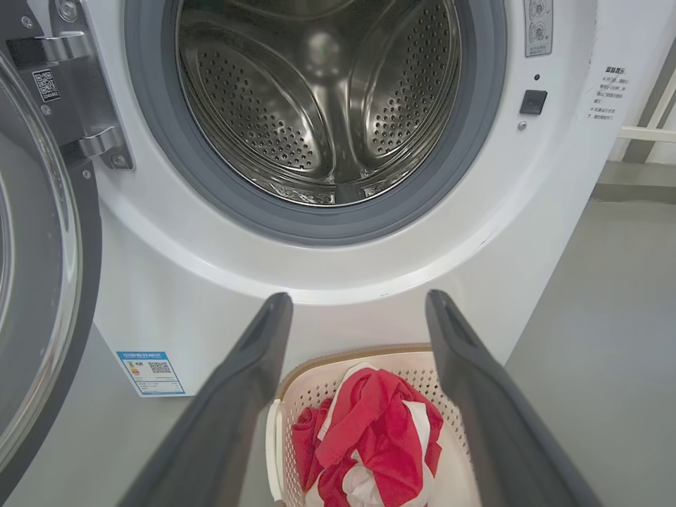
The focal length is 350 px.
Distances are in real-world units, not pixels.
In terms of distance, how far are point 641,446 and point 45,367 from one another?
0.72 metres

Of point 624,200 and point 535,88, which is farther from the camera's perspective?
point 624,200

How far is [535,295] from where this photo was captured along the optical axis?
43.5 cm

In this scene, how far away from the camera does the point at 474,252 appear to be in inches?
15.30

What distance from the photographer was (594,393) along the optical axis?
550 millimetres

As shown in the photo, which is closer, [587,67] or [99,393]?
[587,67]

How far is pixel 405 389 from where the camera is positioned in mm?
420

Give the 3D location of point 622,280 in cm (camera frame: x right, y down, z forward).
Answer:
(69.9, 6.8, 78.7)

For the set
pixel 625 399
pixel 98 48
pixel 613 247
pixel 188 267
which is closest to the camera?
pixel 98 48

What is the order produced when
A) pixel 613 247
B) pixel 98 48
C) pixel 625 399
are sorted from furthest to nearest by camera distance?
1. pixel 613 247
2. pixel 625 399
3. pixel 98 48

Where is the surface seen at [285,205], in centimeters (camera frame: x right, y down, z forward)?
(-6.0, -5.6, 40.3)

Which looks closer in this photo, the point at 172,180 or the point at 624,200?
the point at 172,180

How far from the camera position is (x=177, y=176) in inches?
13.60

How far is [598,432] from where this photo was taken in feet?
1.63

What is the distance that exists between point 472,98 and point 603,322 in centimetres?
64.0

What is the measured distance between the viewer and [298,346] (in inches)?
18.71

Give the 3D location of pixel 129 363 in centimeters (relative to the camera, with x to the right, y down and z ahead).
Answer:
(-29.2, 15.5, 49.4)

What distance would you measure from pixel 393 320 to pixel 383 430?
0.431 ft

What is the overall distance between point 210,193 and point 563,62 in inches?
14.06

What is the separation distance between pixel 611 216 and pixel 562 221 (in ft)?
3.09

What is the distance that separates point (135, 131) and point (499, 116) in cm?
34.3

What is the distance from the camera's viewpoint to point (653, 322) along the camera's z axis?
0.67m

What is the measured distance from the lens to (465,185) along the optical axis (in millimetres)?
360
